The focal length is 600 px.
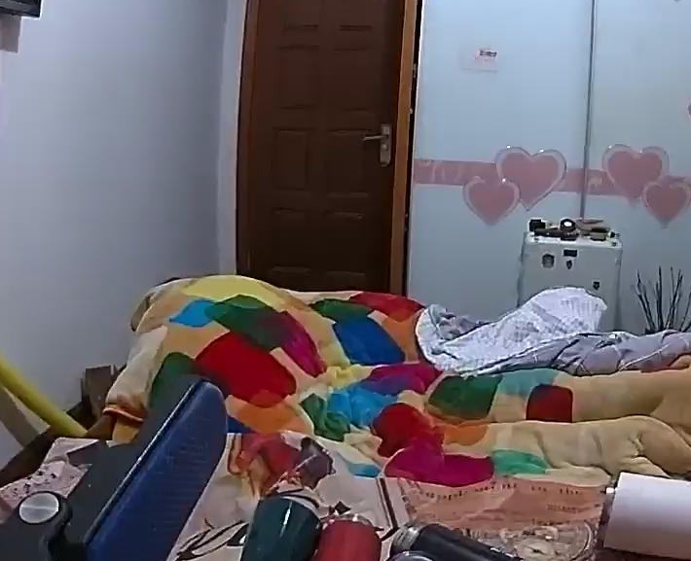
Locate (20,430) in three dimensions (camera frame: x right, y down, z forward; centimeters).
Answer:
(-96.1, 44.8, 152.4)

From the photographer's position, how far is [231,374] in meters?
0.982

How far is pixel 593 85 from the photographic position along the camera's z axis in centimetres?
213.0

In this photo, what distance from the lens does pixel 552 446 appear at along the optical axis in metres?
0.888

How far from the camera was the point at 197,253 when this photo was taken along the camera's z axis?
2907mm

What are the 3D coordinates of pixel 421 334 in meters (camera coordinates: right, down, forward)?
(0.166, 0.120, 1.316)

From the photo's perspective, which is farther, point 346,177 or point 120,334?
point 346,177

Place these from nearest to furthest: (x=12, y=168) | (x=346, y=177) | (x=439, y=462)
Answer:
(x=439, y=462)
(x=12, y=168)
(x=346, y=177)

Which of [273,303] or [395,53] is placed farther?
[395,53]

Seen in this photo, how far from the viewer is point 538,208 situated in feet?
7.510

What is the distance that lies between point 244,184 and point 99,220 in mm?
1223

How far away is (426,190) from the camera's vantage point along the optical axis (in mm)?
2361

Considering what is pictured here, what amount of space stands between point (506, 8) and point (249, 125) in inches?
57.78

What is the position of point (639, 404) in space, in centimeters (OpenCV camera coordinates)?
(47.7, 21.9, 89.6)

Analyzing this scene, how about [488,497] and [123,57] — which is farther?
[123,57]

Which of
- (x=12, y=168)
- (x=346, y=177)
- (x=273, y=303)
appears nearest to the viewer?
(x=273, y=303)

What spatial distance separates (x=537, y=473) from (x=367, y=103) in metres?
2.389

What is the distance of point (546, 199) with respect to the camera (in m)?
2.275

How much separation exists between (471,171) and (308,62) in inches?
44.53

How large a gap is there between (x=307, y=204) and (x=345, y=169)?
0.273 m

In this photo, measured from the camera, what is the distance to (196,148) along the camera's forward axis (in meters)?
2.772

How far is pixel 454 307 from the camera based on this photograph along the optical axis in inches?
95.82

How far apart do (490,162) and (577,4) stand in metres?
0.743
